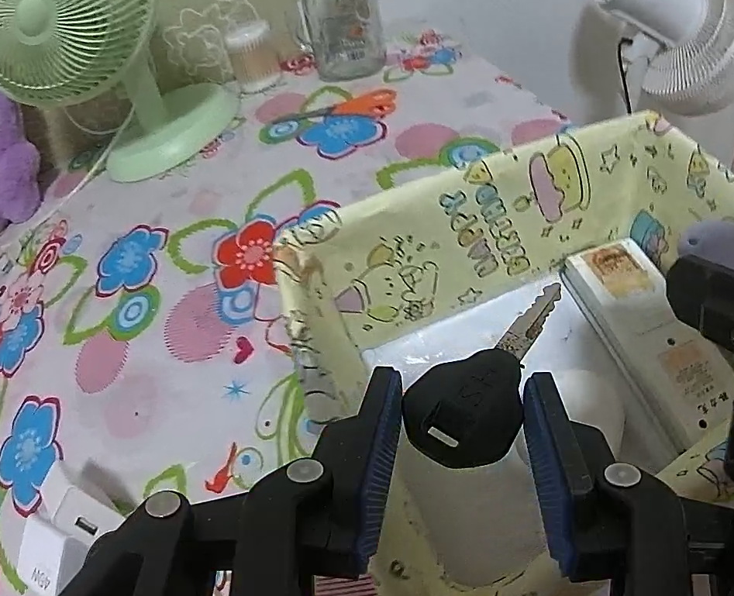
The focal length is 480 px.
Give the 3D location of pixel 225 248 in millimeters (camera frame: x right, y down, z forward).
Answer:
(-109, -36, 350)

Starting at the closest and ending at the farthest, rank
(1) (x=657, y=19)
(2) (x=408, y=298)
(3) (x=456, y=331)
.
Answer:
(2) (x=408, y=298) < (3) (x=456, y=331) < (1) (x=657, y=19)

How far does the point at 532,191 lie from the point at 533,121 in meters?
0.207

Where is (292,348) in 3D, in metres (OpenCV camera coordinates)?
(-0.024, 0.016, 0.153)

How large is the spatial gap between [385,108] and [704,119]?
0.943 m

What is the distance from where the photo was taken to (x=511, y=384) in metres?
0.118

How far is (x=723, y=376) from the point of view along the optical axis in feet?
0.568

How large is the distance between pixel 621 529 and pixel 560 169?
0.573ft

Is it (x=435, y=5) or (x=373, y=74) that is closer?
(x=373, y=74)

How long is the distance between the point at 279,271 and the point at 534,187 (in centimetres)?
11.9

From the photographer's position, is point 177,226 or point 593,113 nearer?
point 177,226

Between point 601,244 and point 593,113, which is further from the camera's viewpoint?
point 593,113

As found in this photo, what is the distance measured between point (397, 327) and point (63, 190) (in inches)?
19.47

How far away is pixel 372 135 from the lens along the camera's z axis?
402 millimetres

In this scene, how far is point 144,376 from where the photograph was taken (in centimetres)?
29.0

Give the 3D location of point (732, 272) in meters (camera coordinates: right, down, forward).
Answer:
(0.087, -0.005, 0.090)

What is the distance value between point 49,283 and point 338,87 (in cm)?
36.0

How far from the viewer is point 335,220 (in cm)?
18.7

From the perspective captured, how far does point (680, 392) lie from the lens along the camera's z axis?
0.176m

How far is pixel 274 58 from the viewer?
511 mm

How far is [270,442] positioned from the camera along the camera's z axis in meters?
0.244

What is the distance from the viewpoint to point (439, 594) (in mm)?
103

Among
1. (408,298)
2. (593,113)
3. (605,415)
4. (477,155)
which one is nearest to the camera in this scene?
(605,415)
